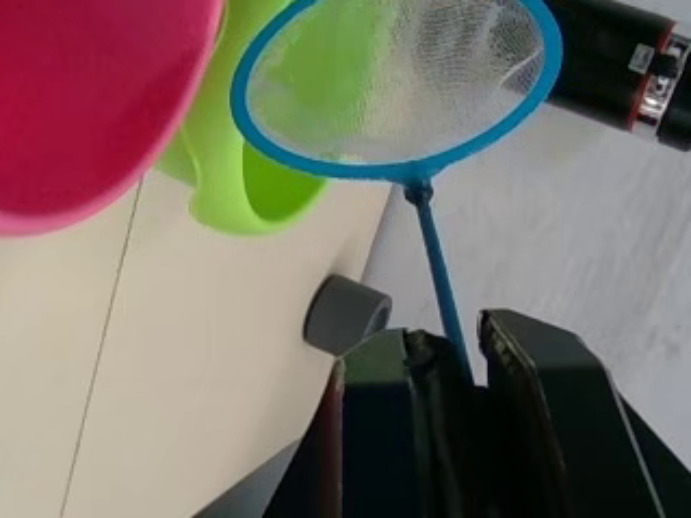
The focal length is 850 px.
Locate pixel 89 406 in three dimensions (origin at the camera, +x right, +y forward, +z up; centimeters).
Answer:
(-12.9, 43.0, -7.5)

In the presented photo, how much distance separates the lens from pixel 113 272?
1.303 ft

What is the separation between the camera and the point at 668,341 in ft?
2.390

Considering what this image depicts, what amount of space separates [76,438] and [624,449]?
16.03 inches

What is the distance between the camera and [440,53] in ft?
0.676

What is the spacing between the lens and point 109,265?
15.38 inches

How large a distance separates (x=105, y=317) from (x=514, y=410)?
361 mm

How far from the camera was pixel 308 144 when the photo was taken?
0.656ft

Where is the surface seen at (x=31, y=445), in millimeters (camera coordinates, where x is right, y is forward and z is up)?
(-146, 396, -87)

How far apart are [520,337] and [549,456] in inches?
0.67

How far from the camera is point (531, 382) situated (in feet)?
0.230

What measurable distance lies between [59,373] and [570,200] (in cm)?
49.1

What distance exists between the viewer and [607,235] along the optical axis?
2.411ft

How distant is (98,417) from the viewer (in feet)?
1.455

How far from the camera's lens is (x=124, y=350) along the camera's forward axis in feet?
1.430

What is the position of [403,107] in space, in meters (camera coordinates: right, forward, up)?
(0.014, 0.201, 0.035)
